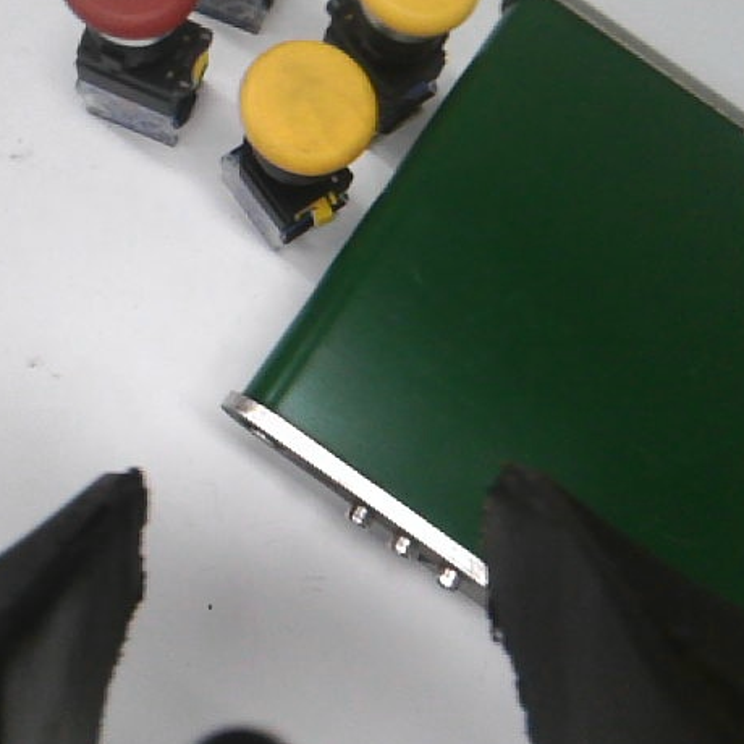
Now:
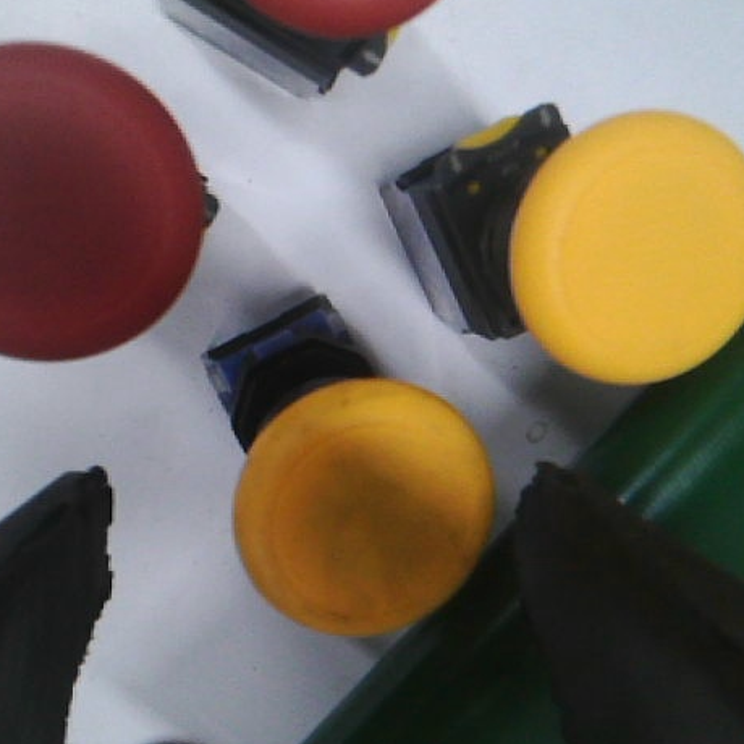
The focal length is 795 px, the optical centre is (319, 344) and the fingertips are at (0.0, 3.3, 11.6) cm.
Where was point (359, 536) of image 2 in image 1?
[303, 105]
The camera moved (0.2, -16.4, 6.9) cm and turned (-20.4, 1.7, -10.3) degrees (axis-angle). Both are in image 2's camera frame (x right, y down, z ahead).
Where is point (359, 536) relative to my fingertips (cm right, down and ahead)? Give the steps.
In image 1: (303, 105)
Lens distortion: small
Corrected for the turn = (303, 105) rotated by (20.4, -1.7, 10.3) degrees = (354, -257)
Shift in y = -257 - 536 = -793 px
Pixels from centre = -257 - 344 = -601 px
Depth = (focal length * move down - pixels from centre * move ahead) / shift = (795 * (-16.4) - (-601) * 6.9) / (-793) = (-13038 - (-4146.9)) / (-793) = -8891.1 / (-793) = 11.2 cm
Right of the camera = (x - centre x) * depth / focal length = (359 - 319) * 11.2 / 795 = 0.6 cm
Down from the camera = (y - centre y) * depth / focal length = (536 - 344) * 11.2 / 795 = 2.7 cm
From the fingertips = (right, down, depth) - fingertips = (0.6, 2.7, 11.2) - (0.0, 3.3, 11.6) = (0.6, -0.6, -0.4) cm
Between the fingers? yes
